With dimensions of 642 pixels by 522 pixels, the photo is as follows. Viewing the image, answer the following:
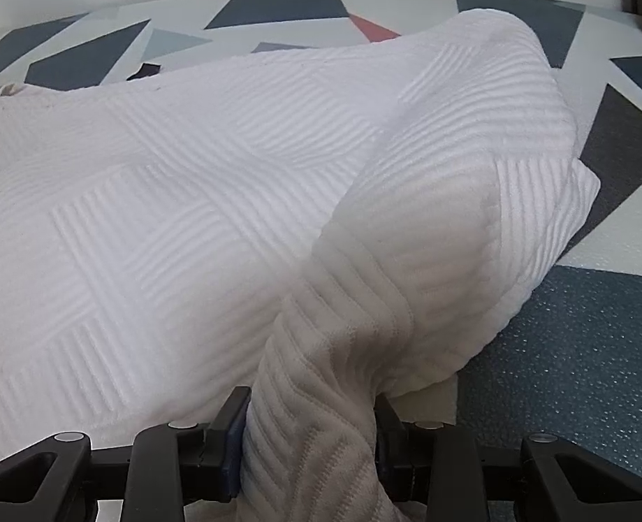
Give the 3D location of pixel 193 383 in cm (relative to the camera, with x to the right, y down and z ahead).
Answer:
(-3.5, 3.3, 13.9)

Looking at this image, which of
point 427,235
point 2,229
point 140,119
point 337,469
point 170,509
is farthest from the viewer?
point 140,119

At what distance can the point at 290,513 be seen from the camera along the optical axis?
10.2 centimetres

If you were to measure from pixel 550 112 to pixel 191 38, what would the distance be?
28.7 centimetres

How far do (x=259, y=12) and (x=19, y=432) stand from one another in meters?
0.34

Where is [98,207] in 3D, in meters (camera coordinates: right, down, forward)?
(-0.081, -0.020, 0.180)

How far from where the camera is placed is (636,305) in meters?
0.18

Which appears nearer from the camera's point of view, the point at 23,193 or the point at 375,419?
the point at 375,419

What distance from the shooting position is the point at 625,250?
0.663 feet

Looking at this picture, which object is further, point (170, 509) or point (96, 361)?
point (96, 361)

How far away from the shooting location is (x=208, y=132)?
208mm

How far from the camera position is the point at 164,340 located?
14.6cm

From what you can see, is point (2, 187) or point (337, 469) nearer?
point (337, 469)

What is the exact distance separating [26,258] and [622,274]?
23.1 cm

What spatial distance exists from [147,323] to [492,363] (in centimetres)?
11.6

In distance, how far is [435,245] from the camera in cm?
13.1

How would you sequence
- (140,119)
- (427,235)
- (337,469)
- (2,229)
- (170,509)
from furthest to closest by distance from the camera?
1. (140,119)
2. (2,229)
3. (427,235)
4. (337,469)
5. (170,509)

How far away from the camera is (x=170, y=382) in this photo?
13.9 cm

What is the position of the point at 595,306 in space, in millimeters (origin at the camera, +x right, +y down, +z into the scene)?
(108, 17, 187)

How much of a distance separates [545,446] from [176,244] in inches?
4.93

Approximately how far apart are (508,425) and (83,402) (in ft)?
0.44

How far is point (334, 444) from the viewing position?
106mm

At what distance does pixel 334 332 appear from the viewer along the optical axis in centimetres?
11.9
